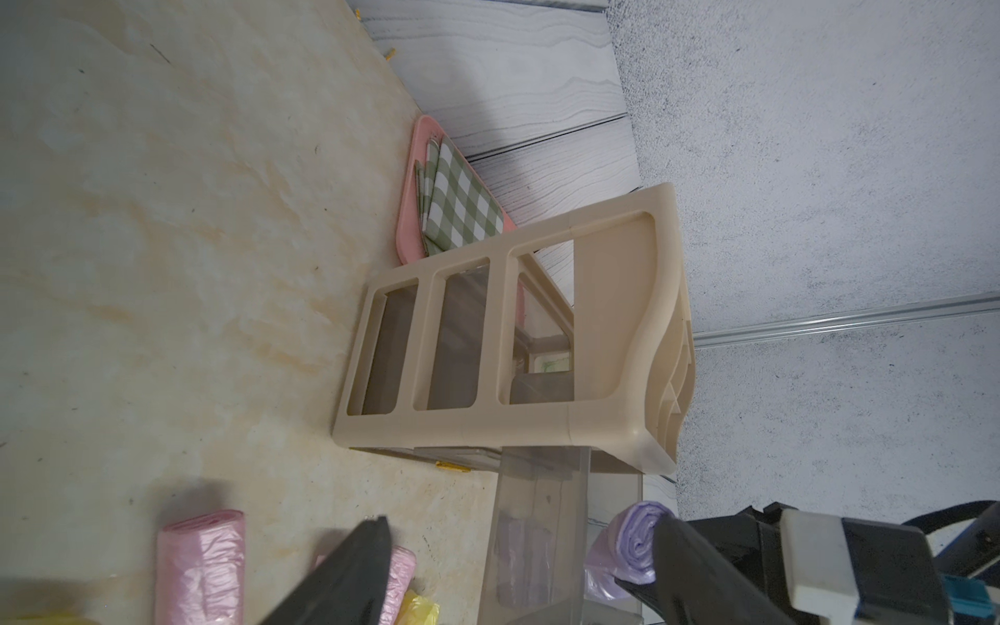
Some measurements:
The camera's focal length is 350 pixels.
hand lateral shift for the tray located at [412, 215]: Left 119 mm
